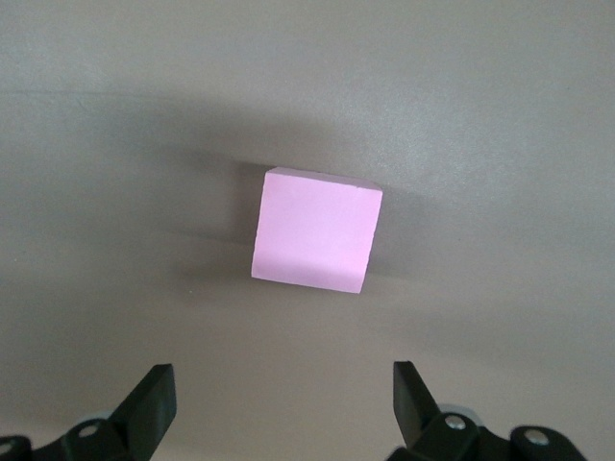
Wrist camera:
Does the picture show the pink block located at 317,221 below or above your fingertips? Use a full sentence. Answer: In the picture, the pink block located at 317,221 is above the fingertips.
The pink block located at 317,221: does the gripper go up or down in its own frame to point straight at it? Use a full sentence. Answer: To aim directly at the pink block located at 317,221, the end effector must shift, in its own frame, up.
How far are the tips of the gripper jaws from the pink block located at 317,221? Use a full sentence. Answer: The gap from the gripper tips to the pink block located at 317,221 is around 7.6 cm.
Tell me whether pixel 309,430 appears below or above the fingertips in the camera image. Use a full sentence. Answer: Pixel 309,430 appears below the fingertips in the camera image.
